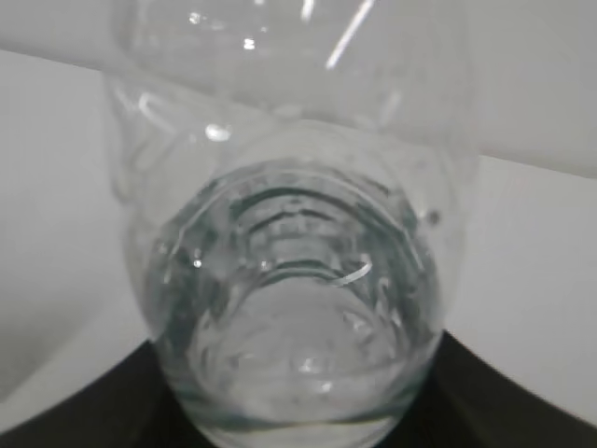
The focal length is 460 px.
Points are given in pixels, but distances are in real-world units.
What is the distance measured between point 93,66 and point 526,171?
0.51 m

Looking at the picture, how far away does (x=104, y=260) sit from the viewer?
30.3 cm

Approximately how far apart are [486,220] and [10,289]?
0.33 metres

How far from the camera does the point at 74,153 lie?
411 millimetres

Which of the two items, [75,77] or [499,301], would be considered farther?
[75,77]

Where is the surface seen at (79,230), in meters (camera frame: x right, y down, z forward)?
(-0.156, 0.016, 0.326)

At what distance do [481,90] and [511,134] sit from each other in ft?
0.18

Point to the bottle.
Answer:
(290, 233)

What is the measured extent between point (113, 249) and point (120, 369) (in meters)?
0.25

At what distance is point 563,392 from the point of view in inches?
9.38

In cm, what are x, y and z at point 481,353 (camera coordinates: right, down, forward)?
(10.1, 8.1, 25.6)

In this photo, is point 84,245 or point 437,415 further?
point 84,245

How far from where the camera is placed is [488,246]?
0.33m

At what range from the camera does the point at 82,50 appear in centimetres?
56.2

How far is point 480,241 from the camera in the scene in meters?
0.34

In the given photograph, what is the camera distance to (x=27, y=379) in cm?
23.0

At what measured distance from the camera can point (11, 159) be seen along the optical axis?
398 millimetres

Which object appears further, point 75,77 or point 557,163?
point 75,77
